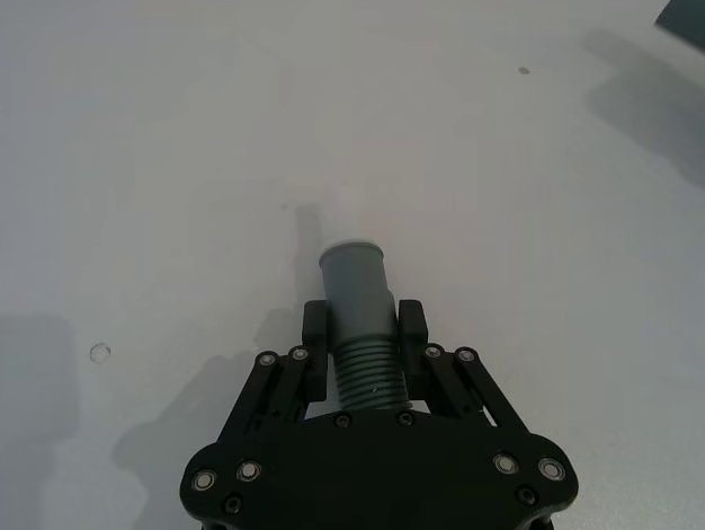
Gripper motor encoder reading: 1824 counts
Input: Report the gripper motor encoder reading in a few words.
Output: 1824 counts
Input: The point at x=537, y=427 and the point at x=515, y=162: which of them is farther from the lens?
Output: the point at x=515, y=162
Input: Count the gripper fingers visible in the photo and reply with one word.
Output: Two
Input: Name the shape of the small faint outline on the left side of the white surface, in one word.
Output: Circle
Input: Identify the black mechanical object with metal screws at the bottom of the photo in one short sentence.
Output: It is a robotic gripper.
